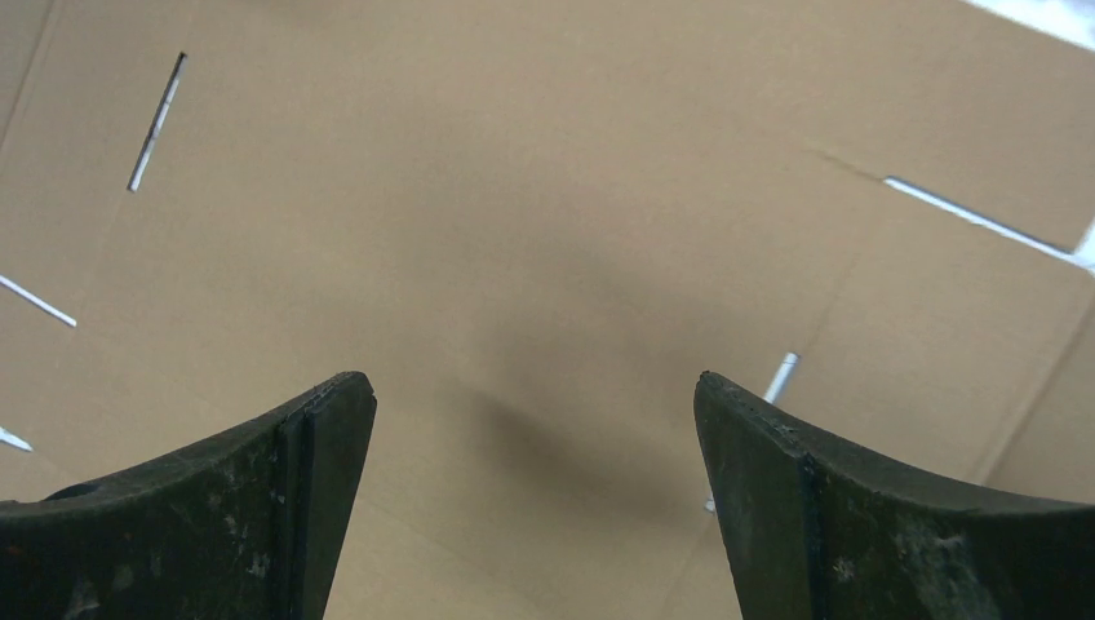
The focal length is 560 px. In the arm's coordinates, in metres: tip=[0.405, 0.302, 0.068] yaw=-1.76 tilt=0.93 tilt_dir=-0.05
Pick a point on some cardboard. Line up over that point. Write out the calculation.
Cardboard: pixel (533, 207)
Going straight down, the gripper lands at: (560, 373)
Offset right in the picture ~ -0.008 m
Offset up in the picture ~ 0.059 m
Picture right, in the arm's axes = (cos(yaw), sin(yaw)) = (cos(-1.76), sin(-1.76)) = (-0.188, -0.982)
Picture up, in the arm's axes = (-sin(yaw), cos(yaw)) = (0.982, -0.188)
Move = offset right * picture right + offset up * picture up = -0.008 * (-0.188, -0.982) + 0.059 * (0.982, -0.188) = (0.059, -0.003) m
Goal = tip + move = (0.405, 0.302) + (0.059, -0.003) = (0.464, 0.299) m
Distance to move = sqrt(0.059**2 + (-0.003)**2) = 0.059 m
Already lined up (within 0.02 m)? 0.059 >= 0.02, so no
